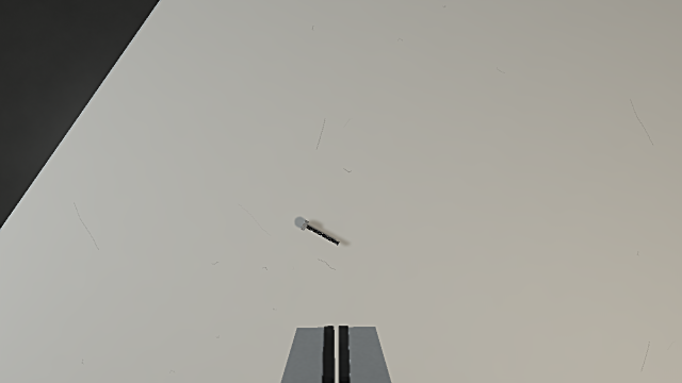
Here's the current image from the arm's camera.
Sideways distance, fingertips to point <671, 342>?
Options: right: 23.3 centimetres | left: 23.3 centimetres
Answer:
right: 23.3 centimetres
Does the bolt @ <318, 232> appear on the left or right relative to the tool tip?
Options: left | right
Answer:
left
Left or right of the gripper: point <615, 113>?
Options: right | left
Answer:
right
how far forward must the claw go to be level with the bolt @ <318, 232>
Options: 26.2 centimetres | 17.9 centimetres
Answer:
26.2 centimetres
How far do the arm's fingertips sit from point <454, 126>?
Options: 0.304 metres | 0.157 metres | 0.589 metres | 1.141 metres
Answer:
0.304 metres
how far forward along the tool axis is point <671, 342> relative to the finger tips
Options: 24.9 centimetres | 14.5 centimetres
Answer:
24.9 centimetres
